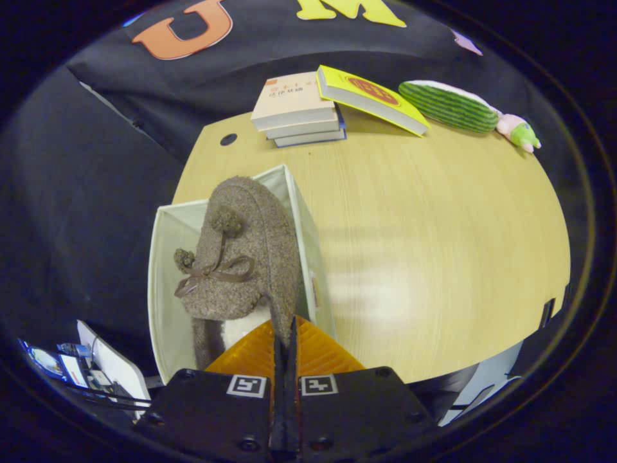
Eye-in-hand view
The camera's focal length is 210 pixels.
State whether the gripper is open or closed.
Closed, or nearly so

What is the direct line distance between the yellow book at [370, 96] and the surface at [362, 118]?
Roughly 15.3 cm in a straight line.

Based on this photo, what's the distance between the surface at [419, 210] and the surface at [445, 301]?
Estimated: 18.4 cm.

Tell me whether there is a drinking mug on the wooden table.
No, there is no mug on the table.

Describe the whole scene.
A gripper with orange fingers is over a white open box holding a fuzzy brown slipper-like item with a bow and pom-poms. The box is by a light wooden table with a stack of books, a yellow book and a green and pink plush toy along its far side. Dark fabric with large colourful letters is behind the table.

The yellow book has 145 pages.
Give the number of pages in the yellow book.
145 pages

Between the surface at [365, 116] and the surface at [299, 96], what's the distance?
Straight line: 20.6 cm.

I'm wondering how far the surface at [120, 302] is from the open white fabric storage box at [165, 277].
About 73.7 cm, straight-line.

